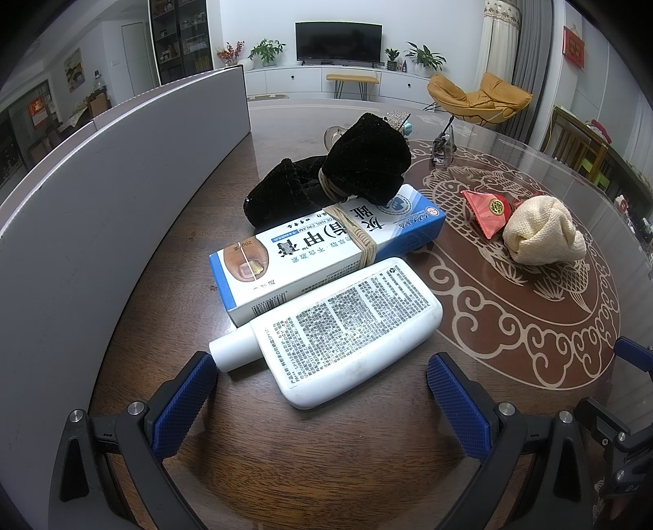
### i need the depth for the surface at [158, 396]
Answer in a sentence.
The distance from the camera to the surface at [158, 396] is 7.2cm.

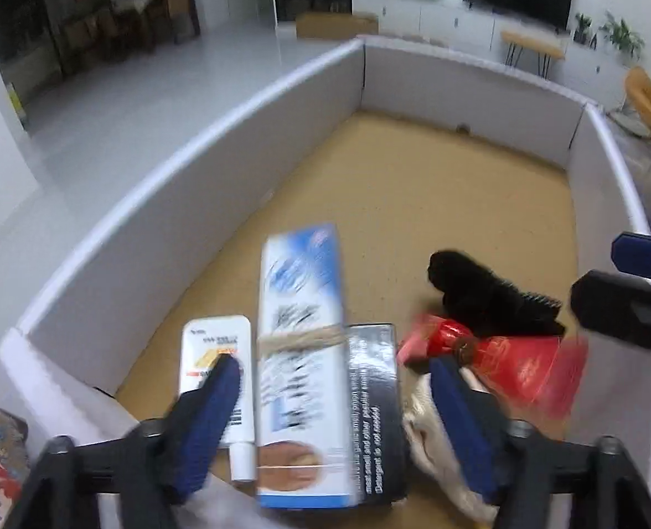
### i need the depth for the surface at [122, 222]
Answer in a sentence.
The distance from the camera to the surface at [122, 222] is 16.4cm.

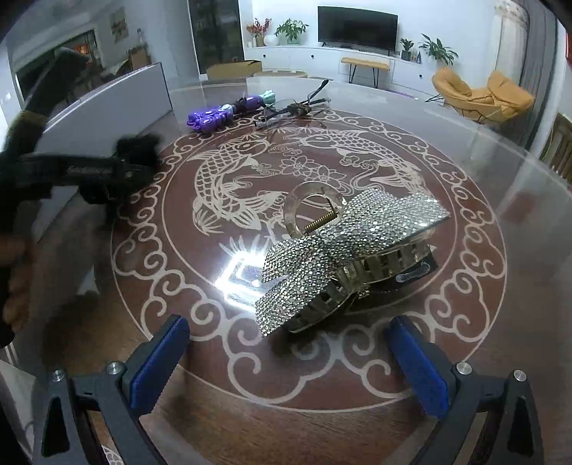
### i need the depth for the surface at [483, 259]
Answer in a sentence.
The distance from the camera to the surface at [483, 259] is 12.9cm.

